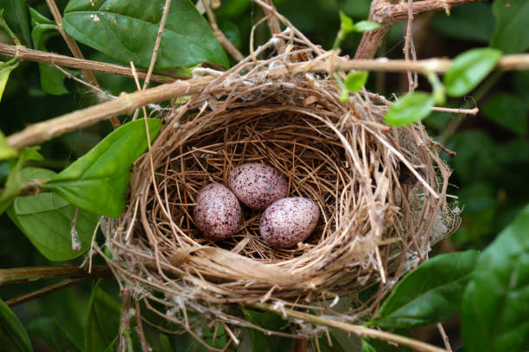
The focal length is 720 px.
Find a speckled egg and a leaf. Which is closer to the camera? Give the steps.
Speckled egg: pixel (289, 222), depth ~ 26.0 cm
Leaf: pixel (105, 170), depth ~ 21.0 cm
Comparison: 21.0 < 26.0
Answer: leaf
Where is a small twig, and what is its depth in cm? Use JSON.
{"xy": [44, 292], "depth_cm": 24.9}
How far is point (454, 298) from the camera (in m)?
0.207
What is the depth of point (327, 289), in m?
0.220
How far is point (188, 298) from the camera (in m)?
0.216
